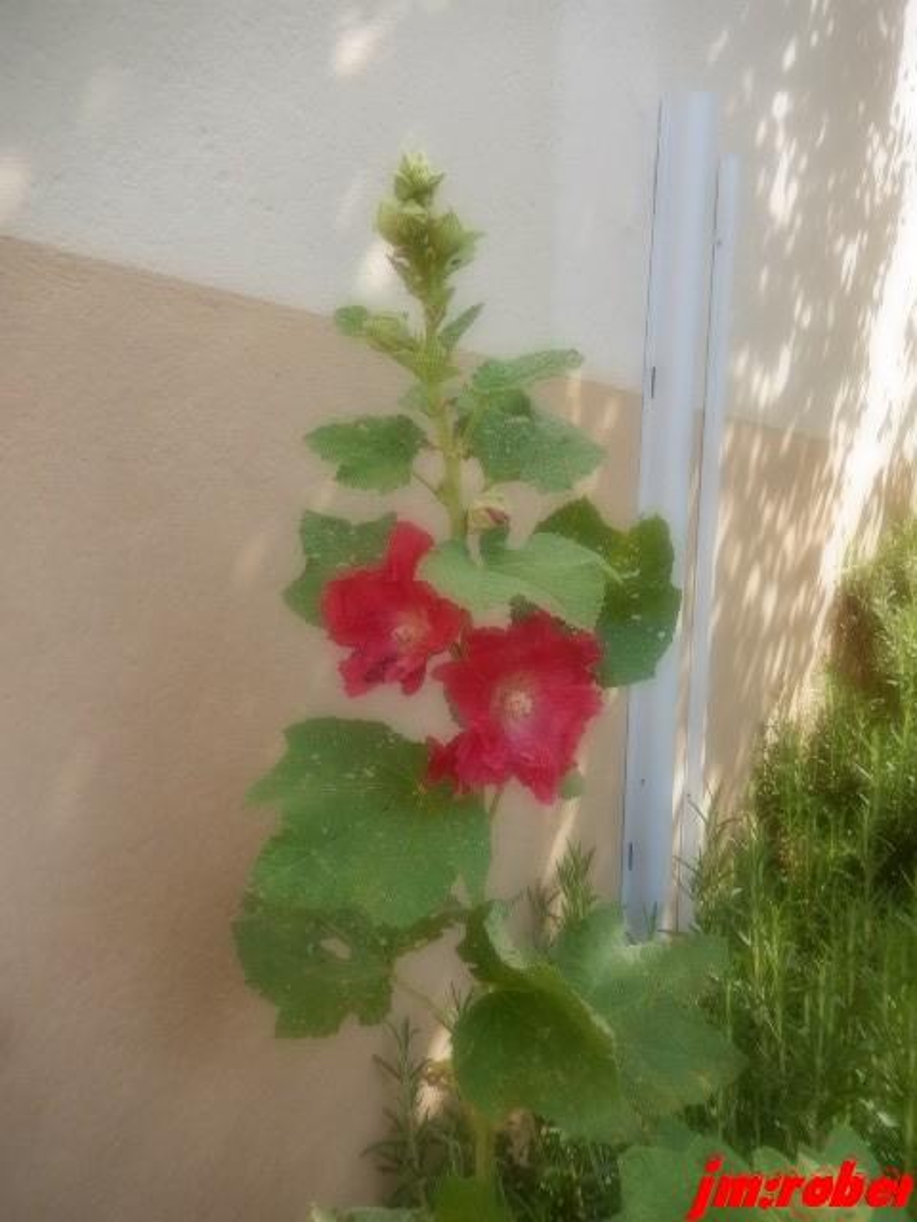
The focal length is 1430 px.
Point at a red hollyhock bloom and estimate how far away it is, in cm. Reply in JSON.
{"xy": [518, 705], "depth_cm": 92.1}
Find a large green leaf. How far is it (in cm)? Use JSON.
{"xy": [365, 827], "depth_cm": 91.9}
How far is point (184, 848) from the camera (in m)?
1.133
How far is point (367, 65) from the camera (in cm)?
119.7
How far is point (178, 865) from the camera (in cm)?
112.9
